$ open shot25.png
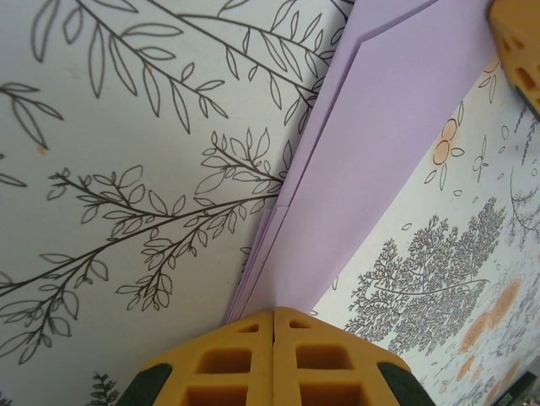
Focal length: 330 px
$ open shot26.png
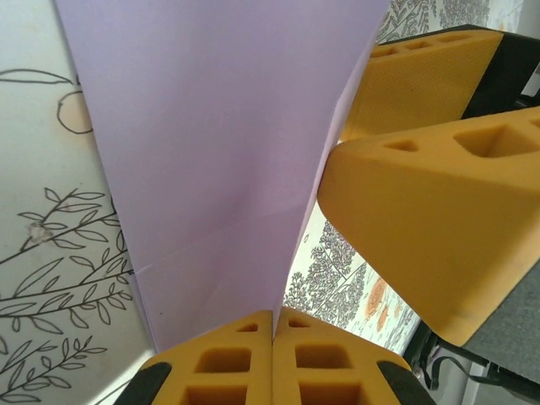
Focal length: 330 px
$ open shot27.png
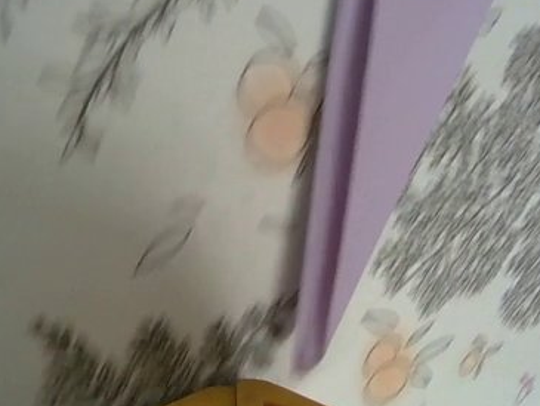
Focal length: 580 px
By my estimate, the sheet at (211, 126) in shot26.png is 8 centimeters from the camera.
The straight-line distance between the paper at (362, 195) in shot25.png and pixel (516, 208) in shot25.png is 14 centimeters.
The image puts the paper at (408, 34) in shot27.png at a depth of 9 centimeters.
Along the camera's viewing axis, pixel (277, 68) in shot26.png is 9 centimeters out.
